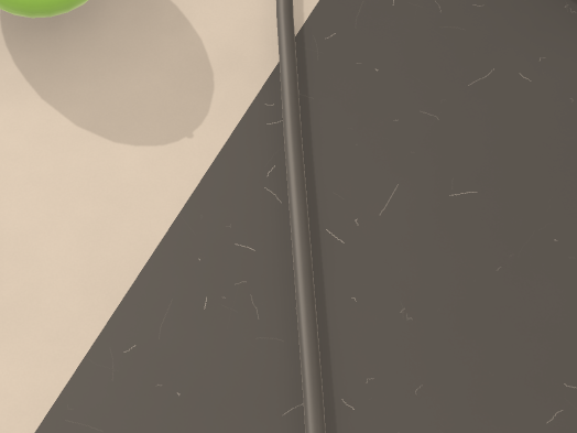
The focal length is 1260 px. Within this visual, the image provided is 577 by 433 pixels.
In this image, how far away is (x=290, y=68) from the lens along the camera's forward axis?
18.93 inches

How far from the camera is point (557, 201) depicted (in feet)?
1.520

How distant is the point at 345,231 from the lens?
0.454m

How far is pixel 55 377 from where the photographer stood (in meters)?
0.424

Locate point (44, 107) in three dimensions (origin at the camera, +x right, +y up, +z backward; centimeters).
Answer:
(-9.3, 4.2, -47.7)

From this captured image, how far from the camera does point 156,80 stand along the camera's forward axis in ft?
1.590

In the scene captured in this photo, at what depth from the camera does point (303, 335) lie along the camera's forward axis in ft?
1.402

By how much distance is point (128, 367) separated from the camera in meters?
0.426

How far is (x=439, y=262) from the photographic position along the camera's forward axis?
0.449 m

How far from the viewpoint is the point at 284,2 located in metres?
0.496

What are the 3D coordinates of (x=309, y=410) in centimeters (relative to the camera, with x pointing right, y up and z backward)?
(0.7, -6.4, -41.4)
